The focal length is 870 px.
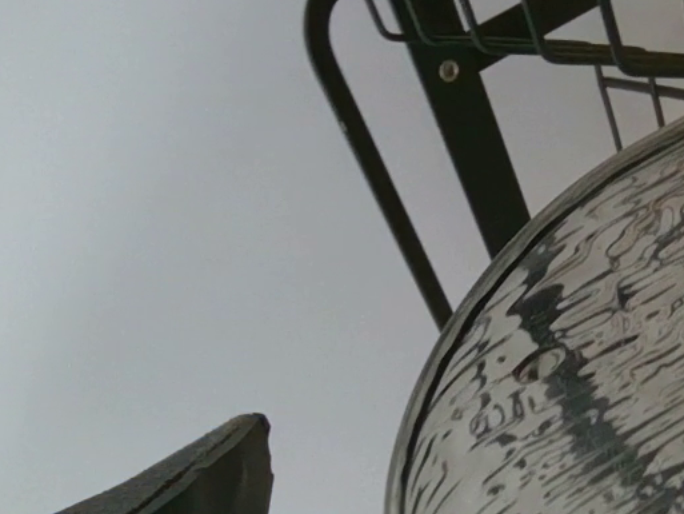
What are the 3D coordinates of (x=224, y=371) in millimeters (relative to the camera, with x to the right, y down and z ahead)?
(-46, 47, 365)

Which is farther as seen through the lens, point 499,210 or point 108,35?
point 108,35

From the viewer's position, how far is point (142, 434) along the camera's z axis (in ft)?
1.18

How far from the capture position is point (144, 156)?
0.34m

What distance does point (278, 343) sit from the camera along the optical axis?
37.1cm

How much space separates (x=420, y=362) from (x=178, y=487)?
298 millimetres

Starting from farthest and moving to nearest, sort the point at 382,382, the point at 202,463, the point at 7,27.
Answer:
the point at 382,382 > the point at 7,27 > the point at 202,463

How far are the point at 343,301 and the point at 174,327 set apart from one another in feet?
0.23

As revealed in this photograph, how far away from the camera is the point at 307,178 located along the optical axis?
36.0 cm

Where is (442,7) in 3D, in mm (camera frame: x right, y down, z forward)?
(28, -66, 237)

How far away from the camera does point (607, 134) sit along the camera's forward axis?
412 mm

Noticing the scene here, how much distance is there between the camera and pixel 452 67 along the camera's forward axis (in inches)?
9.62

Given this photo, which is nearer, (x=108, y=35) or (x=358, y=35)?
(x=108, y=35)

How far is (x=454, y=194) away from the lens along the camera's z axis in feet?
1.27

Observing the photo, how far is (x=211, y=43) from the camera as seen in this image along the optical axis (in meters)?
0.34

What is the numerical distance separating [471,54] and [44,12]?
150 millimetres

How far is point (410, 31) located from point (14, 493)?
0.23 meters

